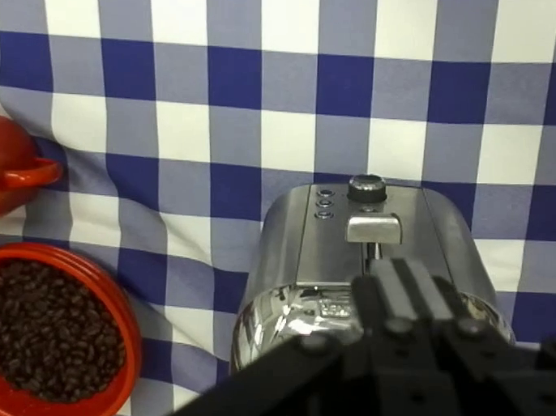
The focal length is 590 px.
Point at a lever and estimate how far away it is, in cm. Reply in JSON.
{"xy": [373, 227], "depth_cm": 30.9}
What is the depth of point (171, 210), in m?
0.473
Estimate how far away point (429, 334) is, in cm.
13.1
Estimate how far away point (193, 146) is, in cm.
45.6
